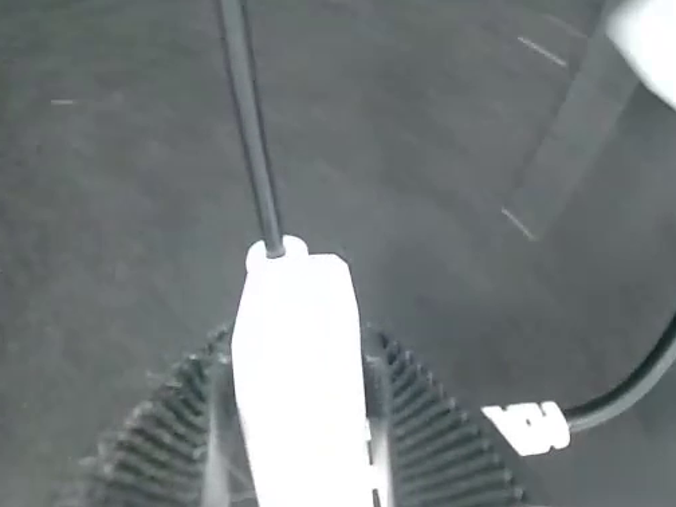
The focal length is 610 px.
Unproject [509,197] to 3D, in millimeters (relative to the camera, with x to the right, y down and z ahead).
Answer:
(54, -18, 193)

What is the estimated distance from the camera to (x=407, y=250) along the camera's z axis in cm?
19.3

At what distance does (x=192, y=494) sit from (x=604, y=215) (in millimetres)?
162

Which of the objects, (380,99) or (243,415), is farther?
(380,99)

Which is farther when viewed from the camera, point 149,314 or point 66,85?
point 149,314

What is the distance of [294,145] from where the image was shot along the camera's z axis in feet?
0.588

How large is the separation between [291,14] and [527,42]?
69mm

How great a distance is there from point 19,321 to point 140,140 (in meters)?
0.067

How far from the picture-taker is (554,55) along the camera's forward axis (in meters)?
0.180

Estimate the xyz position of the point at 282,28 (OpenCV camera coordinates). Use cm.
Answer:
(-1.5, -6.2, 16.9)

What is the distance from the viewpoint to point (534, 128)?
0.612ft

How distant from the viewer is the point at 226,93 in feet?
0.566

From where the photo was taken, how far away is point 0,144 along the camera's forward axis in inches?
6.68

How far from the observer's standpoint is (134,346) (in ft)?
0.629

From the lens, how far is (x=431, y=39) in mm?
175

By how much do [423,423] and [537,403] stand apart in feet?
0.437

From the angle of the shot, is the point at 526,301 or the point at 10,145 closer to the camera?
the point at 10,145

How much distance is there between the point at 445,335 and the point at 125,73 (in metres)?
0.127

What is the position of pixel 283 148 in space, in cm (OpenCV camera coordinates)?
(-1.6, -3.1, 17.9)

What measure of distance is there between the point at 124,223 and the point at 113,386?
5.4cm

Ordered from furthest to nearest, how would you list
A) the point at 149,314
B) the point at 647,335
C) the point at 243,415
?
1. the point at 647,335
2. the point at 149,314
3. the point at 243,415

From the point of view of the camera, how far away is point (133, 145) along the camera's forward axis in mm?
174

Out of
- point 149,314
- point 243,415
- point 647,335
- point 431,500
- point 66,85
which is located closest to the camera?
point 431,500
